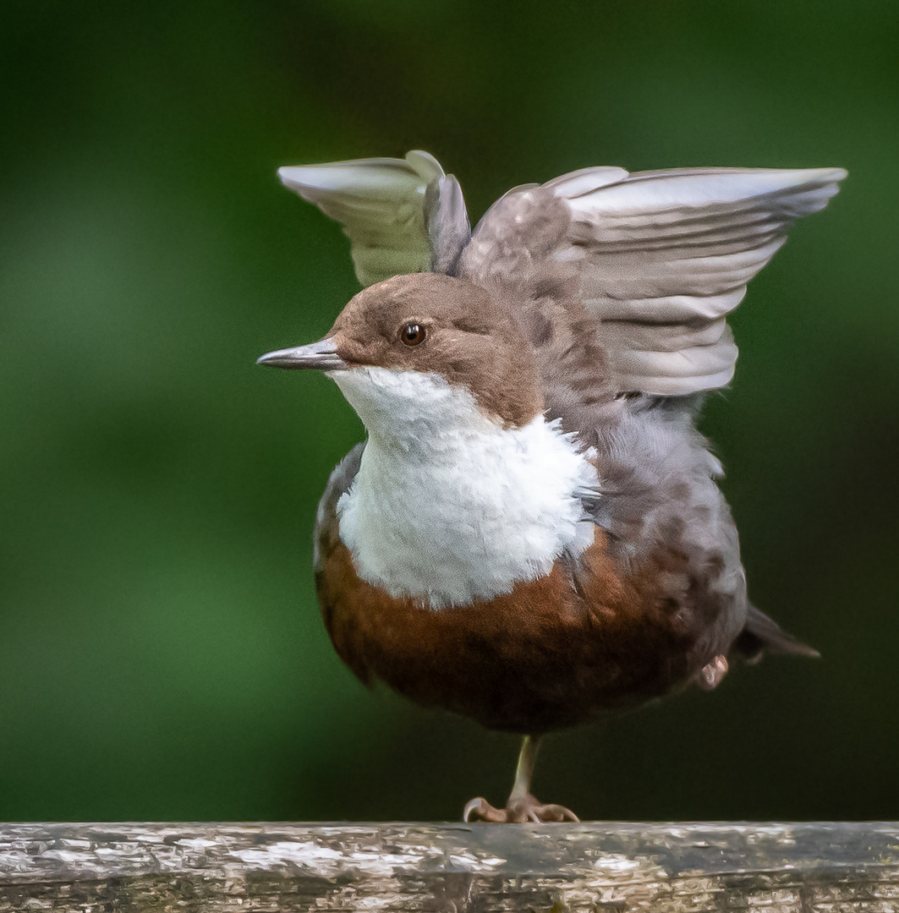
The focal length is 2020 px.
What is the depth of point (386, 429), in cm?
34.2
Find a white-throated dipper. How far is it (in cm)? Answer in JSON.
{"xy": [538, 440], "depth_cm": 34.6}
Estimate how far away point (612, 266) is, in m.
0.367
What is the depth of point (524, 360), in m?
0.349
